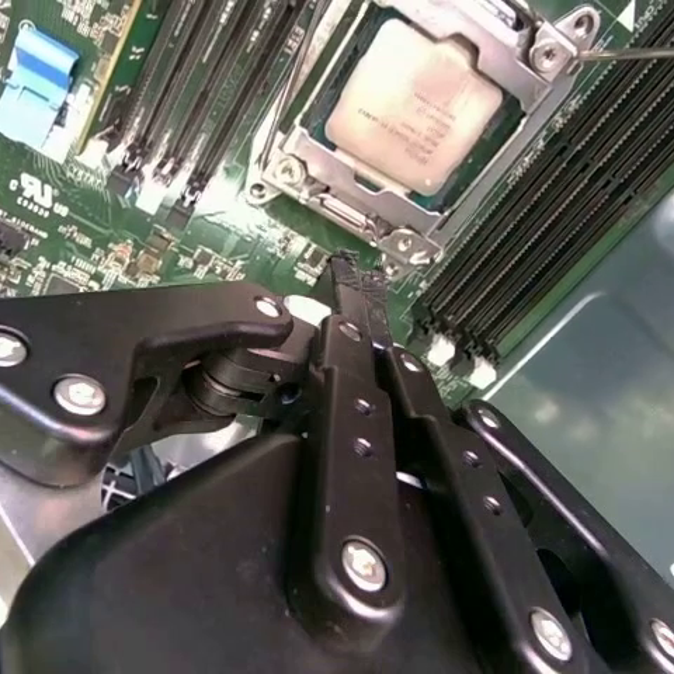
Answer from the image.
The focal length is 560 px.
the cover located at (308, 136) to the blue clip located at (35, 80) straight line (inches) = 3
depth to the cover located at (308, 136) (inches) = 7
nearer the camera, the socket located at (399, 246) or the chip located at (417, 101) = chip
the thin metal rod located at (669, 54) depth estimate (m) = 0.13
